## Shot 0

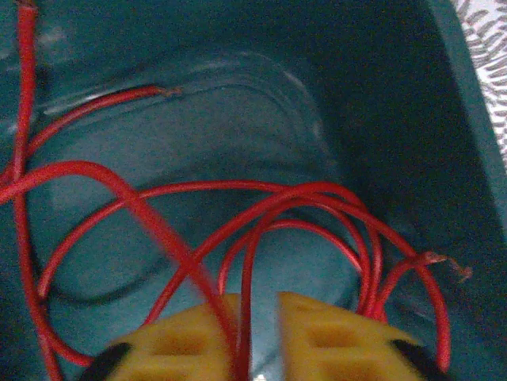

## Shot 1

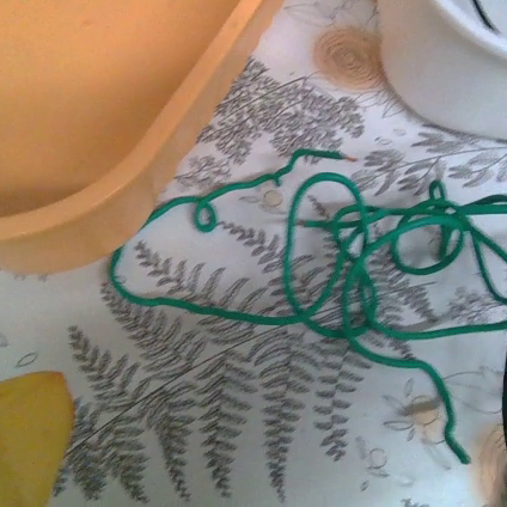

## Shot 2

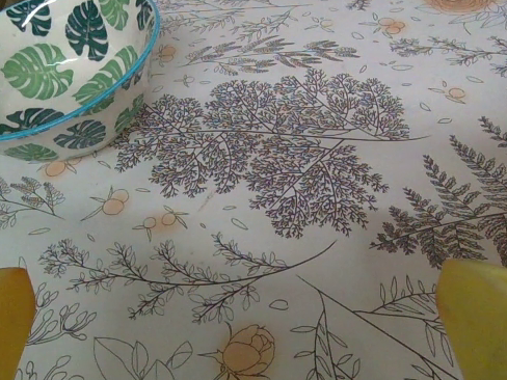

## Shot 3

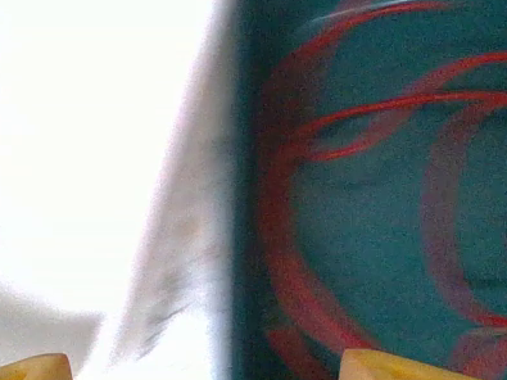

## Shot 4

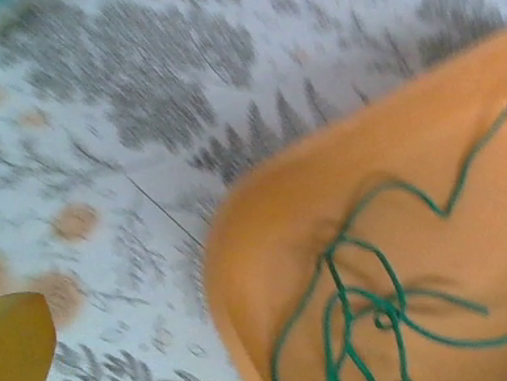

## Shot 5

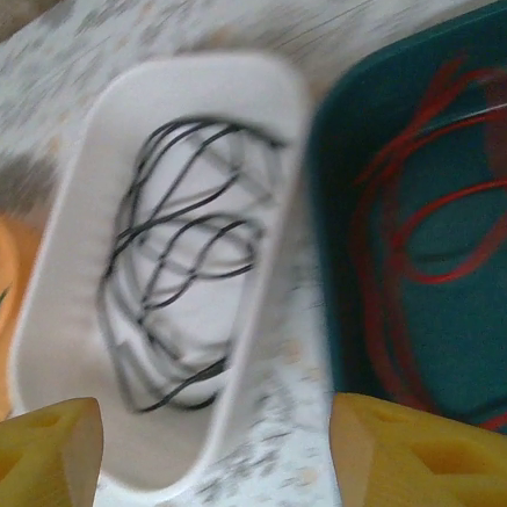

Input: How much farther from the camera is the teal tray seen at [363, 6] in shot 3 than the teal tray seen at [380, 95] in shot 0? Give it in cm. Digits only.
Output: 17.0
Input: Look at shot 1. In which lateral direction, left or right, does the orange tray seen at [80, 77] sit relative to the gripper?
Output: left
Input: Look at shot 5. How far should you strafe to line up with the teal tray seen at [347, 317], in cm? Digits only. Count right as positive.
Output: +6.2
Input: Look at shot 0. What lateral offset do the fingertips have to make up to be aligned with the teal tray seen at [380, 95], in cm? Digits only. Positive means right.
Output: +3.6
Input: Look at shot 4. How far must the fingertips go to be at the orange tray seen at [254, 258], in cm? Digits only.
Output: 16.3
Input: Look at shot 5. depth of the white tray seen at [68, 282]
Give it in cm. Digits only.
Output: 30.6
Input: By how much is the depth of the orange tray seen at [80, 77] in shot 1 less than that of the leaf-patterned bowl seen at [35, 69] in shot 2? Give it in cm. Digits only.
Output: 4.8
